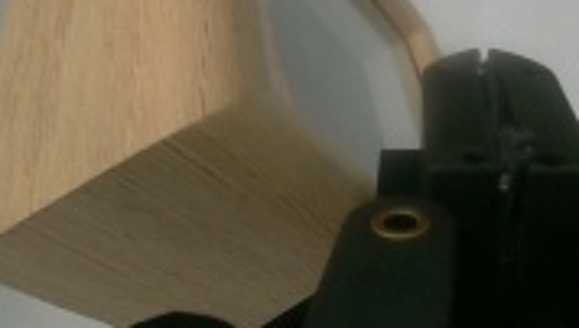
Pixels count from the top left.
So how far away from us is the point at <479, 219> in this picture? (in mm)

Around 76 mm.

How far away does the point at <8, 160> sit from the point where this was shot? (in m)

Around 0.071 m.

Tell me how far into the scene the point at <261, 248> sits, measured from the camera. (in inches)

Around 3.1 in.

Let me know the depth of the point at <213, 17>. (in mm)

Around 66 mm.

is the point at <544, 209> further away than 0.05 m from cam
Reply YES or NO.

YES.

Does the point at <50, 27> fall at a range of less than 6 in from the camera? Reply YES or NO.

YES.

